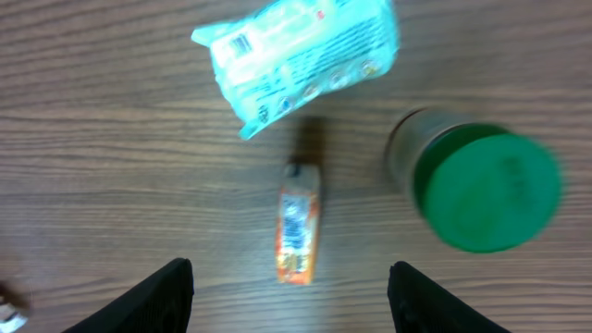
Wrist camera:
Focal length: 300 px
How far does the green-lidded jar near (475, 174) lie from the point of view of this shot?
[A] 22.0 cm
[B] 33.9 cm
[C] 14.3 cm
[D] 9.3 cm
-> [C]
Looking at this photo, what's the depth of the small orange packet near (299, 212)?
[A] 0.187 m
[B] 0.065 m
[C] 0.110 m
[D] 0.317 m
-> [A]
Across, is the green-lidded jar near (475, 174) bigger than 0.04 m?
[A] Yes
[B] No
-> [A]
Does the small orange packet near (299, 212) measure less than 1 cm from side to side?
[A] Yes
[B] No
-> [B]
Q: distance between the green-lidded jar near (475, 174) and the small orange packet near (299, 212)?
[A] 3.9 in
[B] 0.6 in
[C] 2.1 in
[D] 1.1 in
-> [A]
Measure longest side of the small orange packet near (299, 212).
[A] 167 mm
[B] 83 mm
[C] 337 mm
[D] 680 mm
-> [B]
